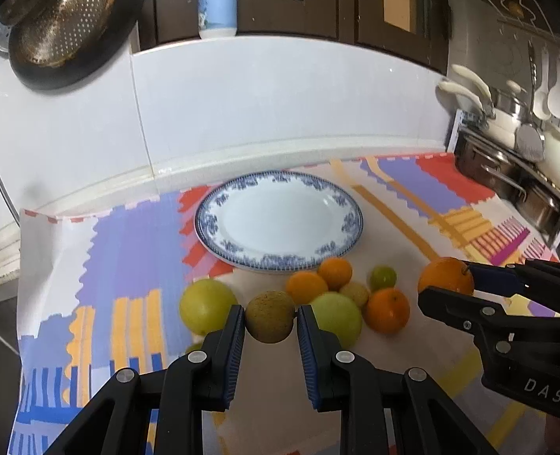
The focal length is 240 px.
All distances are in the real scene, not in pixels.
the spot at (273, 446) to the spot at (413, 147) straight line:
0.62 m
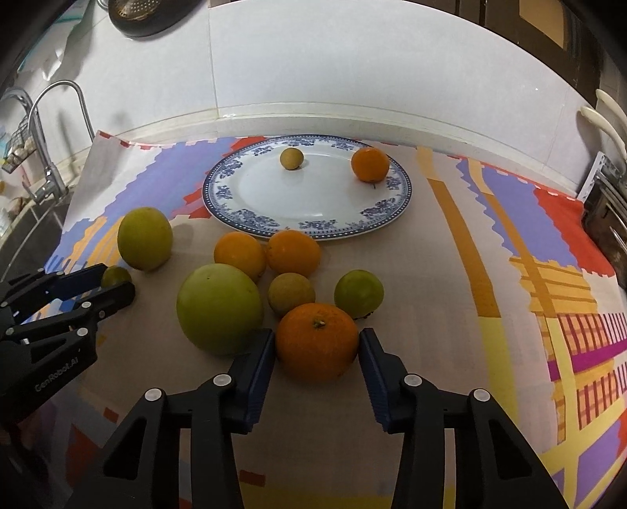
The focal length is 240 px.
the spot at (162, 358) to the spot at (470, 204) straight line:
0.33 m
